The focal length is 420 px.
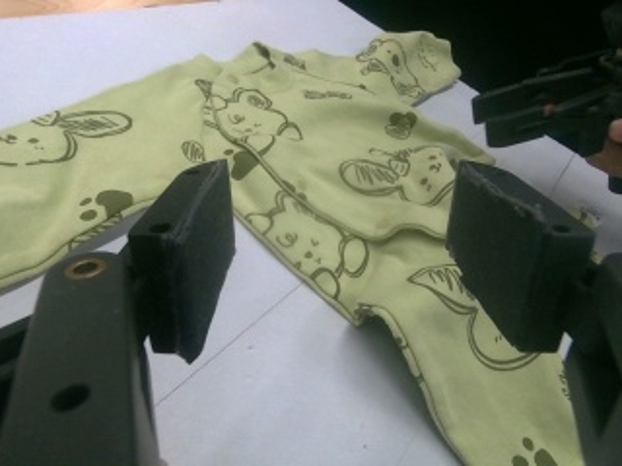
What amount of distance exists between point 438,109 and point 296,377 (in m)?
0.347

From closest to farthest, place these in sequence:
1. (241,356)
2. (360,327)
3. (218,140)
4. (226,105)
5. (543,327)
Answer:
(543,327) → (241,356) → (360,327) → (218,140) → (226,105)

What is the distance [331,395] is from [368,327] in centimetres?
4.7

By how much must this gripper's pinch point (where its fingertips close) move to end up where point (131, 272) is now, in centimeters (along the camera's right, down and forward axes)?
(-3.9, 1.2, -2.8)

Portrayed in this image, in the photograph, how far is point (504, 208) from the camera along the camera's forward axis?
0.090 m

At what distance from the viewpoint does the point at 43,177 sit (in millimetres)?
225

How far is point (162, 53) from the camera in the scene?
348 millimetres

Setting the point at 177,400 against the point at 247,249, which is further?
the point at 247,249

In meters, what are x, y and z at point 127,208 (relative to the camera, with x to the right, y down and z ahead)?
(-0.096, -0.013, 0.221)

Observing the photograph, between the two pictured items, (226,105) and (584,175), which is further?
(584,175)

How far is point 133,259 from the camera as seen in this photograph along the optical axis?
80 mm

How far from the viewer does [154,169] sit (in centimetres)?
24.9

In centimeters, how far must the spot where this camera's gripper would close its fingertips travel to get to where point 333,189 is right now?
18.2

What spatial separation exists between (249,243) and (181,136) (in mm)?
91

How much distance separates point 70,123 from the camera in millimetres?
259

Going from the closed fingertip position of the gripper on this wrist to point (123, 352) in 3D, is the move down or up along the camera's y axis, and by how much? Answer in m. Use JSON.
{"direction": "down", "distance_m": 0.021}

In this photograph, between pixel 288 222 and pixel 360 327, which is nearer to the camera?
pixel 360 327

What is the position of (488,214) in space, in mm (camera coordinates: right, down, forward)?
(40, -4, 95)

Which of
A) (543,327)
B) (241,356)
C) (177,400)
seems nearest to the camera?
(543,327)

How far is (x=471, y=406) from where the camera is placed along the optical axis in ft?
0.667

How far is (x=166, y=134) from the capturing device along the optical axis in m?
0.274

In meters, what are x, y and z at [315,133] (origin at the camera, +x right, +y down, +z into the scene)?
(0.004, -0.079, 0.333)

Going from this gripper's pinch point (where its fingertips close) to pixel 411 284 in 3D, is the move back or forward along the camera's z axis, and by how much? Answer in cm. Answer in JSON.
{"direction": "forward", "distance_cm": 10.4}

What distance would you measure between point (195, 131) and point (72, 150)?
0.075 m

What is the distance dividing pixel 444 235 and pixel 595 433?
0.604 ft

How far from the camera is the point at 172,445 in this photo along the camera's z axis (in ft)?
0.539

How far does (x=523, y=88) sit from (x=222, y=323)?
0.299 meters
